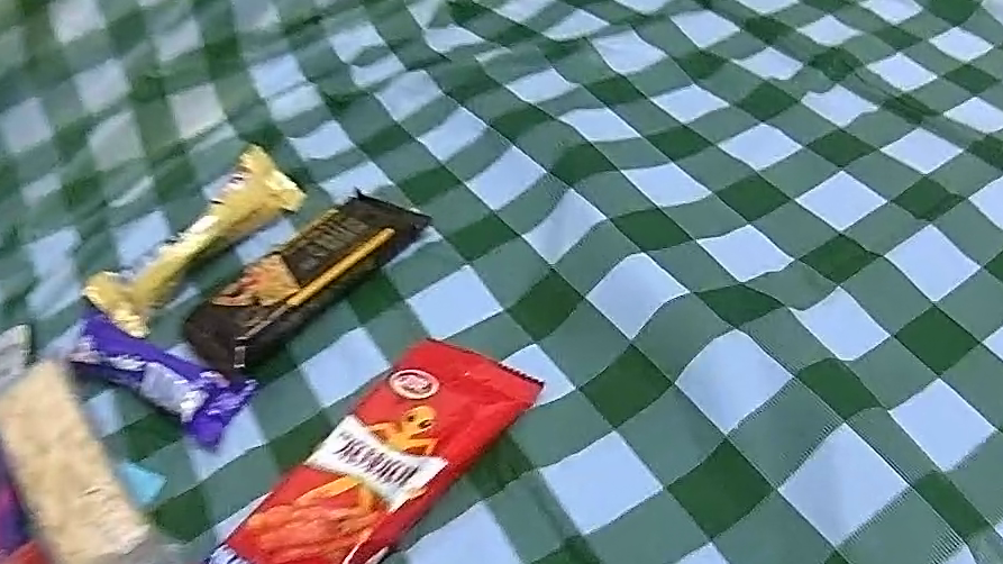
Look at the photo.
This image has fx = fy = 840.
Which way, left or right, is the correct direction to pan the camera to centre the red wrapper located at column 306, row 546?
Left.
Moving the red wrapper the greatest distance sideways to touch a side border, which border, left or right, would it touch?
Right.
Treated as a south-up map, would the dark chocolate packet located at column 286, row 288 lie to the north of the red wrapper?
No.
If this photo were flipped upside down, would the red wrapper appear below the dark chocolate packet located at column 286, row 288?
No.
If this photo were rotated 180 degrees, would the dark chocolate packet located at column 286, row 288 end up right of centre?
Yes.
